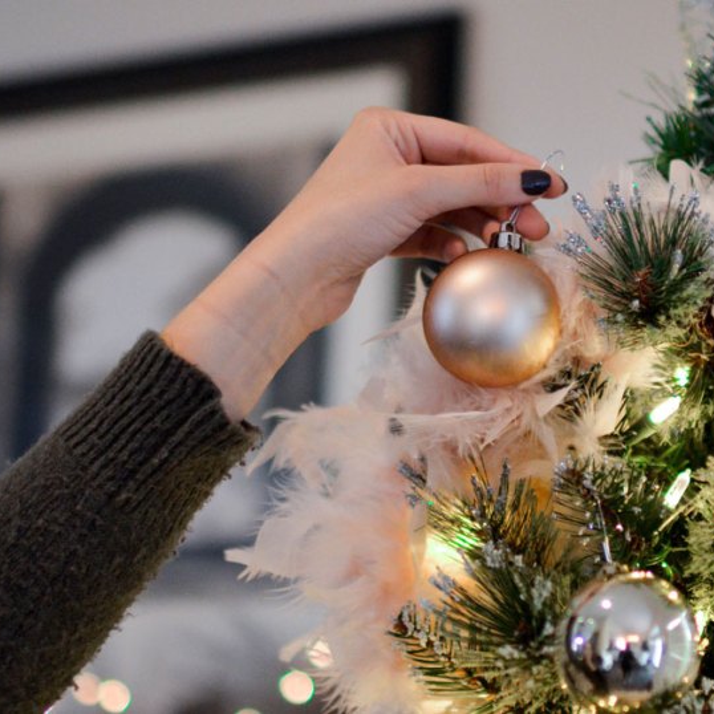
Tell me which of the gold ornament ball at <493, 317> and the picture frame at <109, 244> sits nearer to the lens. the gold ornament ball
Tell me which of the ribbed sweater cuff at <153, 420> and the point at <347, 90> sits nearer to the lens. the ribbed sweater cuff at <153, 420>
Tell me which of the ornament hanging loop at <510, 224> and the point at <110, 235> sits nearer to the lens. the ornament hanging loop at <510, 224>
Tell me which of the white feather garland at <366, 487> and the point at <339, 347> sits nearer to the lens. the white feather garland at <366, 487>
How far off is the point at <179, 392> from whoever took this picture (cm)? about 65.3 centimeters
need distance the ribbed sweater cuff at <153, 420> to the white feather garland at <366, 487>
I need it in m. about 0.110 meters
